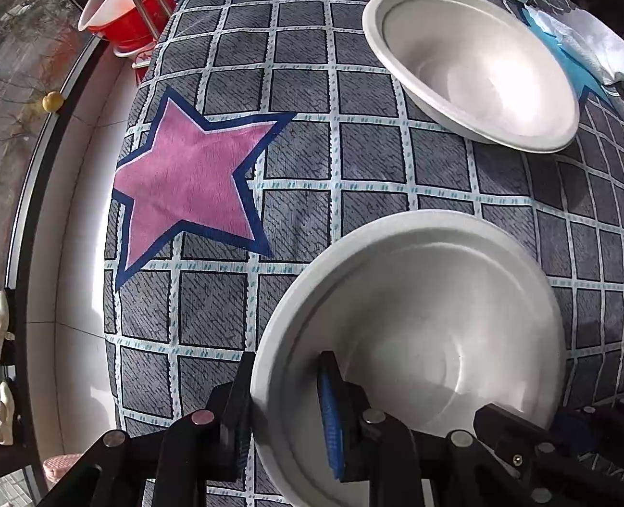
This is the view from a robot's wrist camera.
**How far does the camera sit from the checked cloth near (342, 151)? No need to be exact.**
~15 centimetres

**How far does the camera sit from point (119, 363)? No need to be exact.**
~13 centimetres

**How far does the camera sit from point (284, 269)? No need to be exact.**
~14 centimetres

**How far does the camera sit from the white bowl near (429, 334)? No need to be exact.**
~12 centimetres

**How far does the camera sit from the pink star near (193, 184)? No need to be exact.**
~15 centimetres

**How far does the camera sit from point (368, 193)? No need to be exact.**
~14 centimetres

